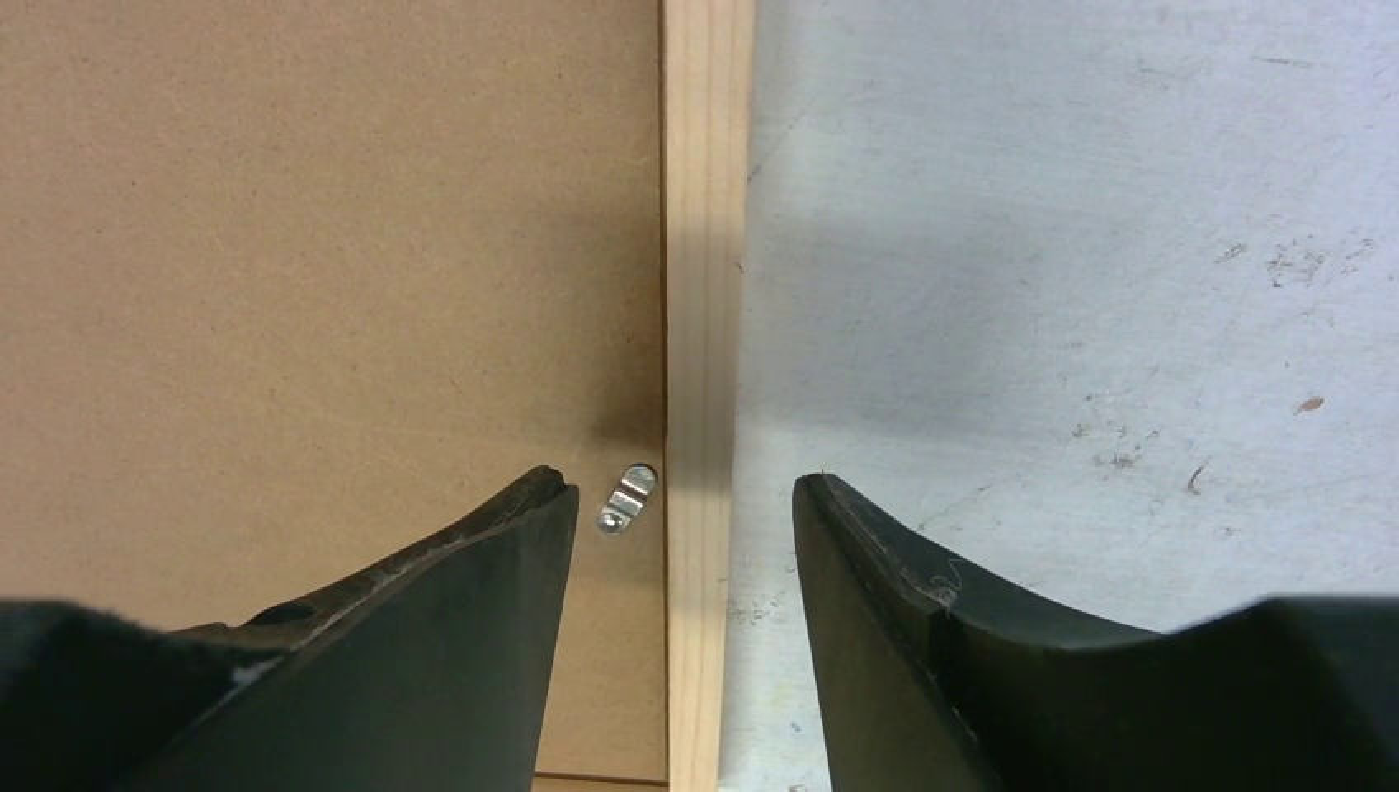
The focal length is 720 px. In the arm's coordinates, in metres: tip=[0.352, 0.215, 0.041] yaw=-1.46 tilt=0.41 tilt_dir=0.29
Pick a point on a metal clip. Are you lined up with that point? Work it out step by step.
Metal clip: at (624, 504)
Spot straight below the gripper: (685, 445)
Error right in the picture ≈ -0.015 m
Error up in the picture ≈ -0.020 m
Picture right, in the arm's axes = (cos(yaw), sin(yaw)) = (cos(-1.46), sin(-1.46)) = (0.111, -0.994)
Picture up, in the arm's axes = (-sin(yaw), cos(yaw)) = (0.994, 0.111)
Move = error right * picture right + error up * picture up = -0.015 * (0.111, -0.994) + (-0.020) * (0.994, 0.111) = (-0.022, 0.013) m
Target = tip + move = (0.352, 0.215) + (-0.022, 0.013) = (0.330, 0.228) m
Distance to move = sqrt((-0.022)^2 + 0.013^2) = 0.026 m
Lined up (within 0.02 m)? 0.026 >= 0.02, so no
